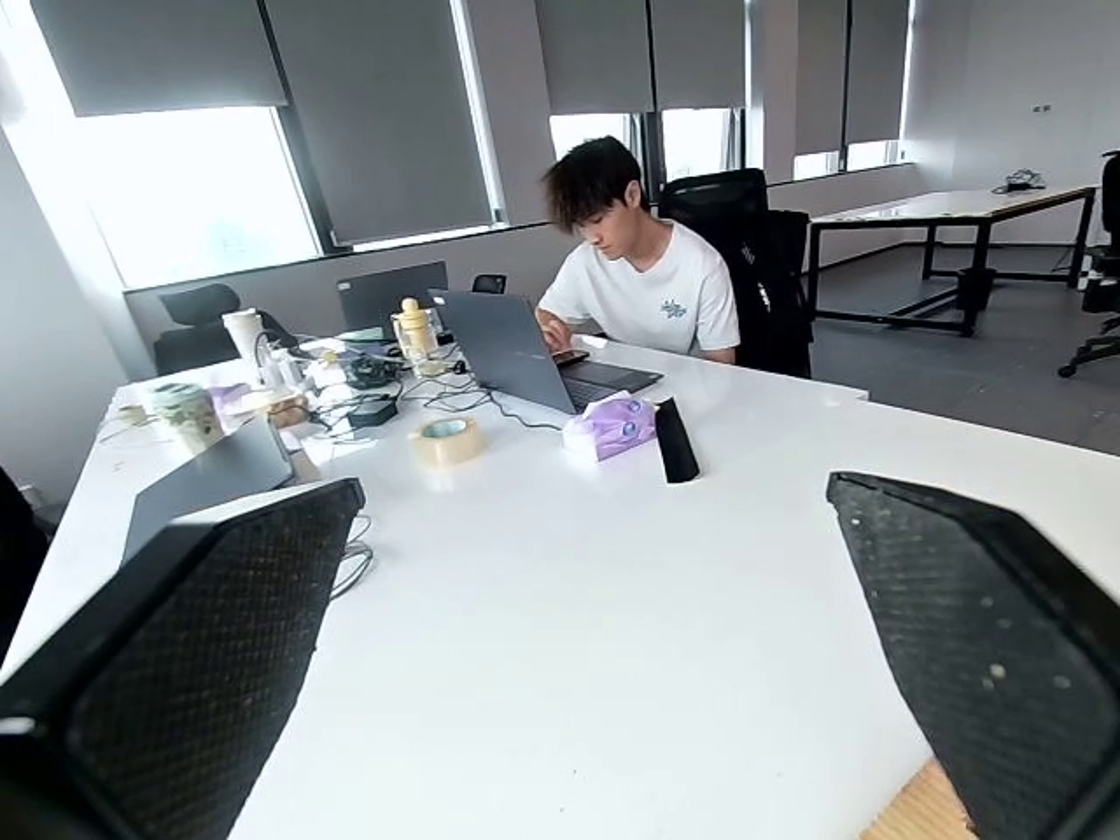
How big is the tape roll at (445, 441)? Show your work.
Real size ≈ 10.6 cm
Edges: (416, 451), (479, 432)
Size in pixels = √((479 − 416)² + (451 − 432)²) = 66 px
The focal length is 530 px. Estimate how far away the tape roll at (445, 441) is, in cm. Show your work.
Depth = focal length × real size ÷ size in pixels = 530 × 10.6 ÷ 66 = 85.1 cm
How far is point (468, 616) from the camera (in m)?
0.539
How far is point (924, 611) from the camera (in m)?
0.071
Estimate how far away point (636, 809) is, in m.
0.353
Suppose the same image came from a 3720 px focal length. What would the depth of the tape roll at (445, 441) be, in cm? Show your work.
Depth = focal length × real size ÷ size in pixels = 3720 × 10.6 ÷ 66 = 597.5 cm
